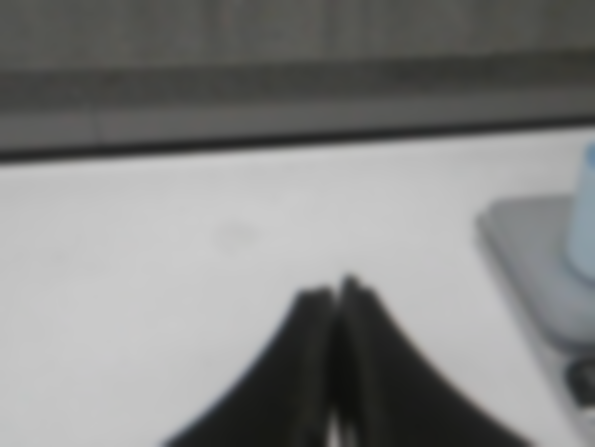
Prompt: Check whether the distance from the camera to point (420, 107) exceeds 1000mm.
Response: no

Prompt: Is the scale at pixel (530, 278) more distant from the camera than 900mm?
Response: no

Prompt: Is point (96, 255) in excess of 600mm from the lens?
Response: no

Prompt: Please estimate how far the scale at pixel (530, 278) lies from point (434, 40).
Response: 266mm

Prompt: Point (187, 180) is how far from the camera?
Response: 558mm

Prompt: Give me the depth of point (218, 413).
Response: 76mm

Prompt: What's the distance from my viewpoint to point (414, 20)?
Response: 604mm

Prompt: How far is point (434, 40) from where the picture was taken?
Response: 564mm

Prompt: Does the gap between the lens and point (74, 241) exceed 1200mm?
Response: no

